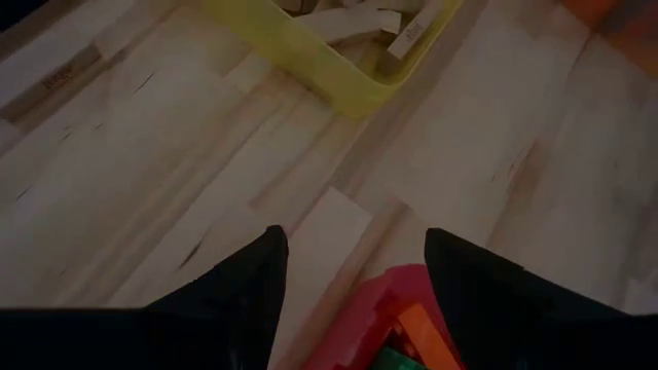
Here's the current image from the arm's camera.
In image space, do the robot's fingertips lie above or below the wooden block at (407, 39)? below
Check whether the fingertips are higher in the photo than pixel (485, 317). yes
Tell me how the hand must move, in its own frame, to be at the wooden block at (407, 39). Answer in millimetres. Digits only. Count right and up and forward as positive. [54, 78, 212]
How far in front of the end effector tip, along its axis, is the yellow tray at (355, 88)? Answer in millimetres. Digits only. 147
